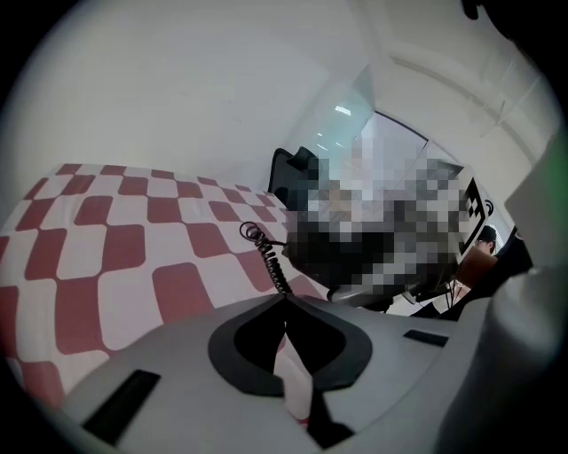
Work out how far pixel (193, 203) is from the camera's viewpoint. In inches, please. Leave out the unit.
10.7

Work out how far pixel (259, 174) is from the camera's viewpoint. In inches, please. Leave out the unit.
47.1

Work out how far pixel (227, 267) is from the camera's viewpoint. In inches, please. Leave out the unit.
8.2

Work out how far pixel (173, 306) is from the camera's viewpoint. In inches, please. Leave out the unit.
4.7

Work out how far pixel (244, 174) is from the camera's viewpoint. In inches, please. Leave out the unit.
43.1

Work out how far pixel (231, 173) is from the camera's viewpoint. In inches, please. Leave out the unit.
39.7

